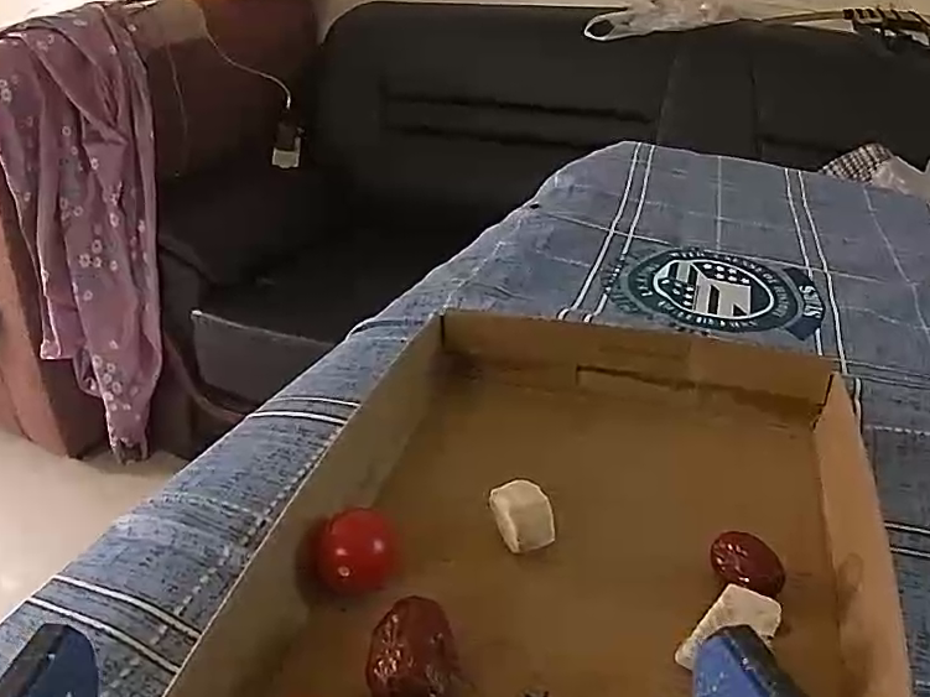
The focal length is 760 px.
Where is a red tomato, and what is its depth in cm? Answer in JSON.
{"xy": [357, 541], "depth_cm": 26.4}
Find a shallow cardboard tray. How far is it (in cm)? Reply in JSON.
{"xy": [660, 440], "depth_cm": 33.8}
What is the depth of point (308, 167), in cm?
165.1
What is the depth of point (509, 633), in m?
0.25
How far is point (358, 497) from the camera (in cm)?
30.9
